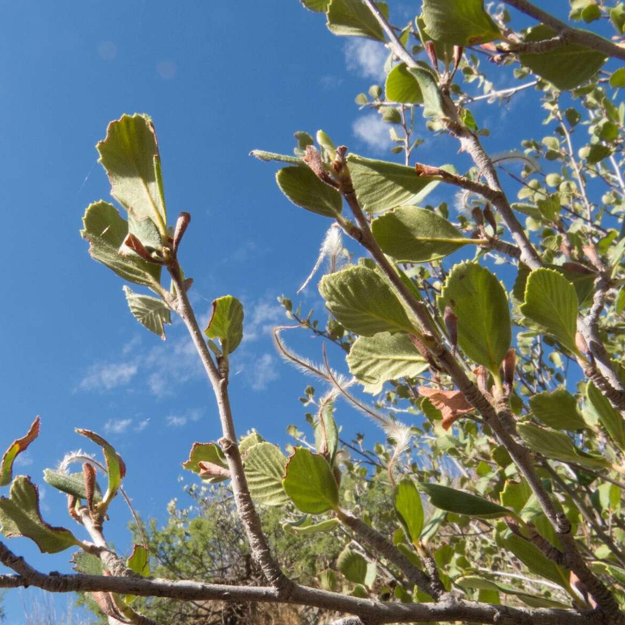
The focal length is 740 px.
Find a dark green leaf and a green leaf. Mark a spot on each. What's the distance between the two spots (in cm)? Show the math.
Dark green leaf: at (479, 313), depth ≈ 13.6 cm
Green leaf: at (135, 168), depth ≈ 14.1 cm
Offset across the image ≈ 7.1 cm
Depth offset = 14.1 - 13.6 = 0.5 cm
Distance = √(offset across the image² + depth offset²) = √(7.1² + 0.5²) = 7.1 cm
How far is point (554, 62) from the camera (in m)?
0.175
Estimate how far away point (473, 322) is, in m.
0.136
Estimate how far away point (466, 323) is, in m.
0.137
